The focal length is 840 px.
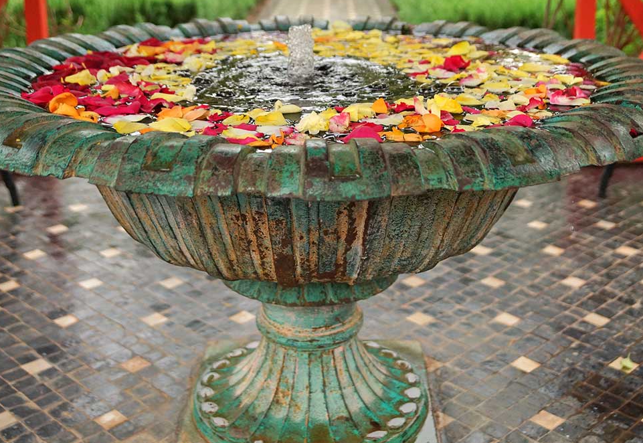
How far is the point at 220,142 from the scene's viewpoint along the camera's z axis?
1.90m

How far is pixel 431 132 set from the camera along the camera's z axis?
86.6 inches

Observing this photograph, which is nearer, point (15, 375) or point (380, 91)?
point (380, 91)

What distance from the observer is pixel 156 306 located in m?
3.74

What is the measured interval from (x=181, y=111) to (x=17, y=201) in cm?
275

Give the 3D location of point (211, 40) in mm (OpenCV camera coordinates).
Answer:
(-454, -743, 3450)

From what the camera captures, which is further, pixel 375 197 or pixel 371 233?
pixel 371 233

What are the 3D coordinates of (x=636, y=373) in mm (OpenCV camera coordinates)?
(1210, 585, 3227)

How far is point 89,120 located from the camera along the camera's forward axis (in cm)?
225

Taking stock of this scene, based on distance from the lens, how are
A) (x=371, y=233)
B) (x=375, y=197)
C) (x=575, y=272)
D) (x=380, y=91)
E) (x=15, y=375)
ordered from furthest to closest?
(x=575, y=272) → (x=15, y=375) → (x=380, y=91) → (x=371, y=233) → (x=375, y=197)

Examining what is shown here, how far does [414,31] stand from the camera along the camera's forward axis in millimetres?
3653

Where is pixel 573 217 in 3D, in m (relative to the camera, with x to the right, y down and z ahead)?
(1.38, -0.02, 4.62)

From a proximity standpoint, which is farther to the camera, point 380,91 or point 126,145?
point 380,91

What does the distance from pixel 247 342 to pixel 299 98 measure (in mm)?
1234

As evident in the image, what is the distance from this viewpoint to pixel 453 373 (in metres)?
3.25

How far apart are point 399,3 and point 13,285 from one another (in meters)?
8.48

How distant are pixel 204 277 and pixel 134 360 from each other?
2.55 feet

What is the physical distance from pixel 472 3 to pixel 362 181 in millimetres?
5979

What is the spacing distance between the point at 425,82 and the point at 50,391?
69.9 inches

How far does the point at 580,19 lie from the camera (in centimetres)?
528

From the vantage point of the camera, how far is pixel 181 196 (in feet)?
6.25

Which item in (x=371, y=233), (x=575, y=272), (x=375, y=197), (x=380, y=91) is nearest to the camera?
(x=375, y=197)

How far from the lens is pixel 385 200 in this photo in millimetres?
2121
